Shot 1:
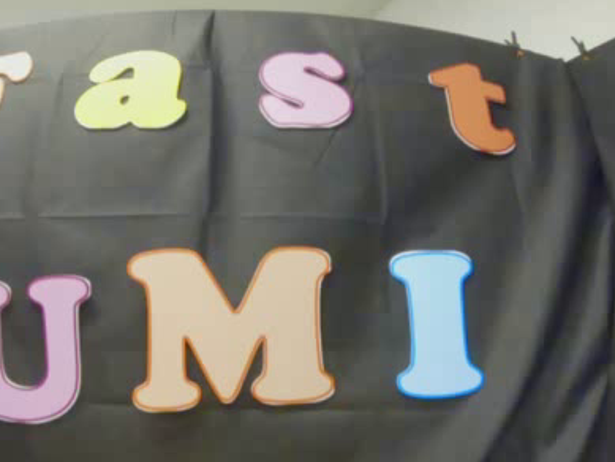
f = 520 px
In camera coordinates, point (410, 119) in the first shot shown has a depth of 110.5 cm.
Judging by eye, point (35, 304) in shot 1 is 87.9 cm from the camera.
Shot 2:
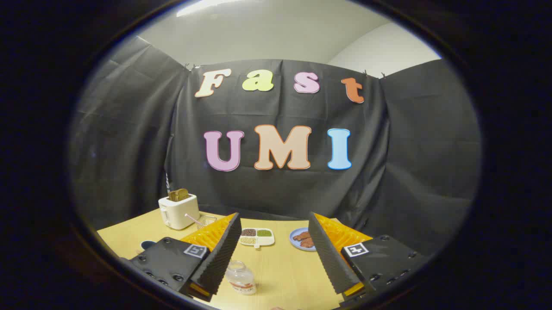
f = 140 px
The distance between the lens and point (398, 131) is 68.4 cm.
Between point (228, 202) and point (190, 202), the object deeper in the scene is point (228, 202).
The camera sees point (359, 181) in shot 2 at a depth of 80.8 cm.
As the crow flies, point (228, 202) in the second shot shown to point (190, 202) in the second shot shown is 34.8 cm.
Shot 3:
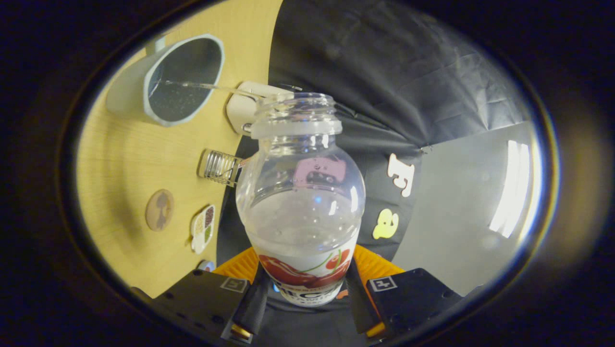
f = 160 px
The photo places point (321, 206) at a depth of 6.8 cm.
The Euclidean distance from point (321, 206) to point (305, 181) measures 1.4 cm.
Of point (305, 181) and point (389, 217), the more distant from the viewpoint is point (389, 217).
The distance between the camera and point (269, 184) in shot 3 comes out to 6.9 cm.
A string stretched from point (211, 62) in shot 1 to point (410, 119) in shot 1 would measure 45.6 cm.
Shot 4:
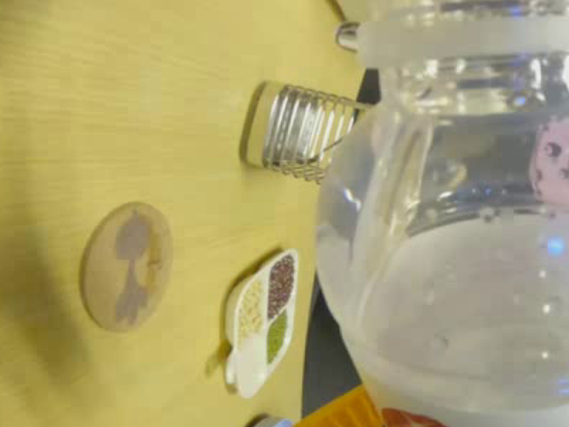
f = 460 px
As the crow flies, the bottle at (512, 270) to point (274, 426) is 56.6 cm.
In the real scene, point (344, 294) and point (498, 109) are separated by 4.4 cm, point to point.
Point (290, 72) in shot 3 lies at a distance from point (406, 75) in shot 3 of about 66.2 cm.
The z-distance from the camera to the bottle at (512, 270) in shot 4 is 6.0 cm.
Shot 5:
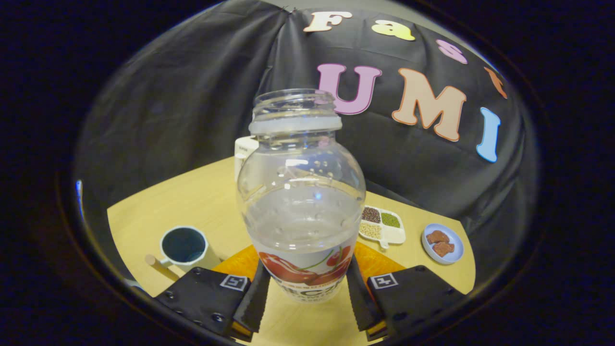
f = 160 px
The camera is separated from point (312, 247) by 6.7 cm.
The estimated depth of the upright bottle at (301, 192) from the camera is 6.6 cm.
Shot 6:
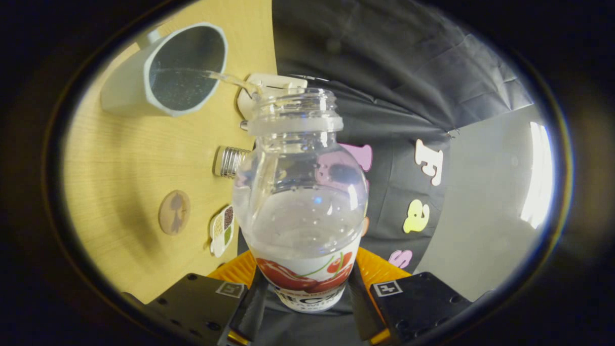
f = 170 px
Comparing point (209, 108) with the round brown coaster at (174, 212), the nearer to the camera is the round brown coaster at (174, 212).
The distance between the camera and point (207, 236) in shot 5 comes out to 28.1 cm.
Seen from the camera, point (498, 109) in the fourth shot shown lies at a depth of 6.1 cm.
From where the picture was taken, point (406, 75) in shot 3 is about 56.1 cm away.
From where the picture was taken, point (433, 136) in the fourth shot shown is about 6.7 cm away.
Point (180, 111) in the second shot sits 96.6 cm from the camera.
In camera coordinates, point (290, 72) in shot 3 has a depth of 70.8 cm.
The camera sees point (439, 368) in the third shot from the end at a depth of 6.8 cm.
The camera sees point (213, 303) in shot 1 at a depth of 89.3 cm.
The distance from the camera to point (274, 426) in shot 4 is 54.2 cm.
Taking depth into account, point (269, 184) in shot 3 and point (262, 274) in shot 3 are 7.3 cm apart.
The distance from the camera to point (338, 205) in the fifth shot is 6.9 cm.
